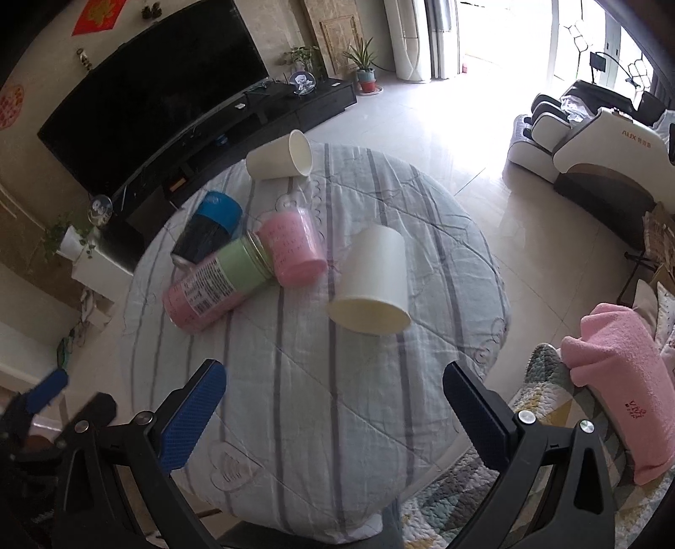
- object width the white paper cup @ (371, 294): 5.9 centimeters
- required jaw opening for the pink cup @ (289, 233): 5.2 centimeters
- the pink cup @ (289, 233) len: 8.5 centimeters
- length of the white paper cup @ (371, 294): 9.9 centimeters
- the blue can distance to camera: 30.9 centimeters
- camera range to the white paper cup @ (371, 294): 19.7 centimeters
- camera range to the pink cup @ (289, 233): 26.3 centimeters
